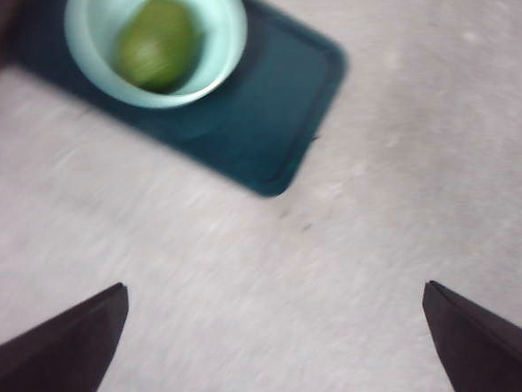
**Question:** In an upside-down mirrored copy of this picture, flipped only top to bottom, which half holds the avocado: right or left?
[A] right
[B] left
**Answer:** B

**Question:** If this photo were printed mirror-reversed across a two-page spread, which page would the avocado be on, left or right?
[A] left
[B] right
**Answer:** B

